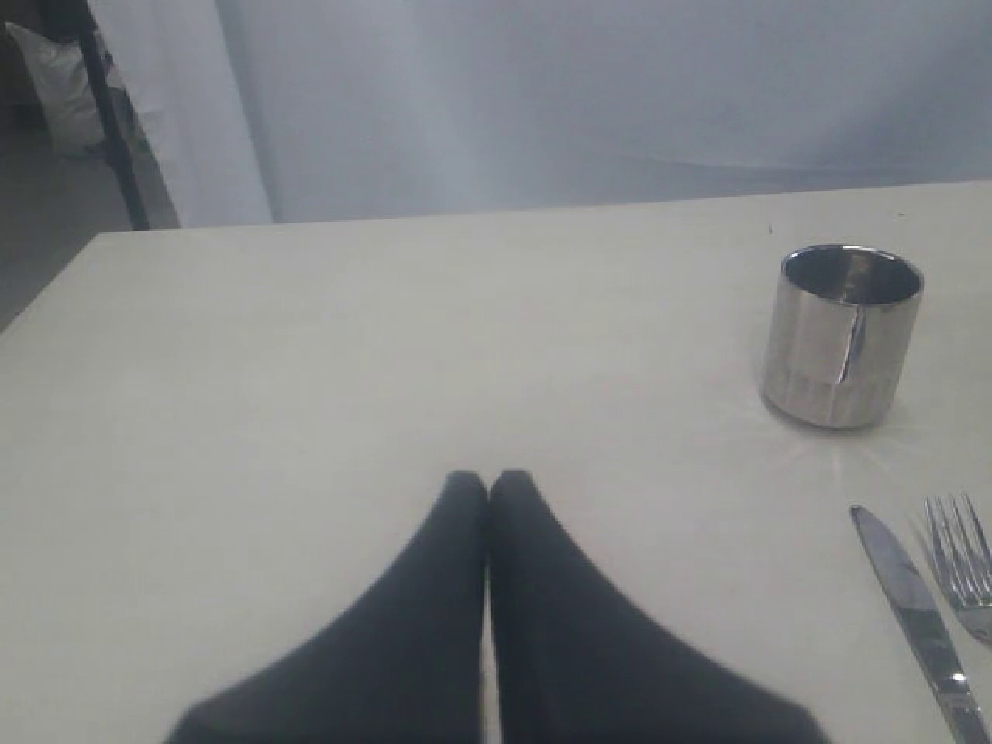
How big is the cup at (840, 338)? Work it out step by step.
True span ≈ 10.0 cm
Opposite edges: (824, 425), (858, 247)
Apparent span = √((858 - 824)² + (425 - 247)²) = 181 px
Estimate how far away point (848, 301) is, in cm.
42.8
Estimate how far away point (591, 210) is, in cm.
68.8
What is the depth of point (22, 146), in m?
2.974
